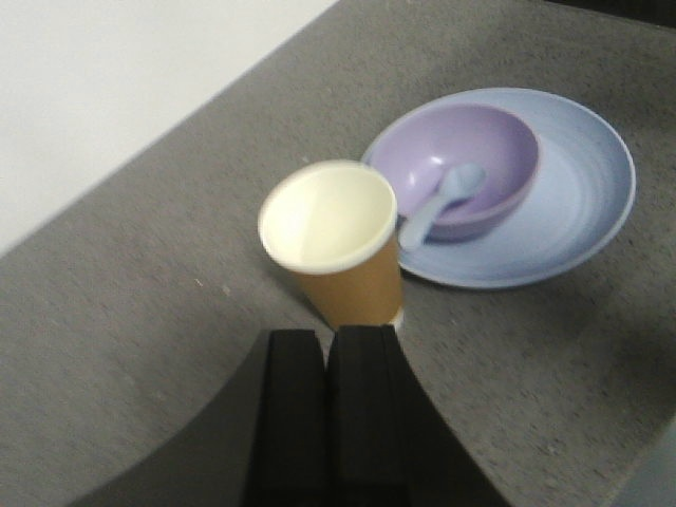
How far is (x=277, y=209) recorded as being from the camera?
1.153 feet

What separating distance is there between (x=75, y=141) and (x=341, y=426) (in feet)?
2.005

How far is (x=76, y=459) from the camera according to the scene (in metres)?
0.411

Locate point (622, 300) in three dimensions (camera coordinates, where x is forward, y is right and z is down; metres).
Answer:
(0.377, 0.214, 0.050)

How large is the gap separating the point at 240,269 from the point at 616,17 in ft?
1.606

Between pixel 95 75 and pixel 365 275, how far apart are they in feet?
1.412

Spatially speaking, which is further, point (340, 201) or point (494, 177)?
point (494, 177)

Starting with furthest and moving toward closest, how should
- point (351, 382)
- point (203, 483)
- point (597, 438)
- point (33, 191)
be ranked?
point (33, 191) > point (597, 438) > point (351, 382) > point (203, 483)

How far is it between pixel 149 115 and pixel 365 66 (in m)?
0.275

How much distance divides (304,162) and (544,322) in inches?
11.49

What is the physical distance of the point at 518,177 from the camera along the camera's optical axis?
0.432 metres

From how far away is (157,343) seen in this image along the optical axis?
462 mm

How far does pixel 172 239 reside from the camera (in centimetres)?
54.1

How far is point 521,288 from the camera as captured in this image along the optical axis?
1.319ft

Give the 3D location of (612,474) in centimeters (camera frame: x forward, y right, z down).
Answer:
(31.2, 17.1, 14.5)

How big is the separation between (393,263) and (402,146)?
0.159 m

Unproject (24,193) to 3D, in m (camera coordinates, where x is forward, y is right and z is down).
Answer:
(0.595, -0.339, -0.042)

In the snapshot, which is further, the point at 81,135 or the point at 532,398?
the point at 81,135

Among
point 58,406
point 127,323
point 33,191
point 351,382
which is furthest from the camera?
point 33,191

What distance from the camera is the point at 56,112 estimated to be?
57.7cm

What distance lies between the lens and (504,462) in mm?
330

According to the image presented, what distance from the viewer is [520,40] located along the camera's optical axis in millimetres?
594

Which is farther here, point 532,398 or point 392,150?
point 392,150
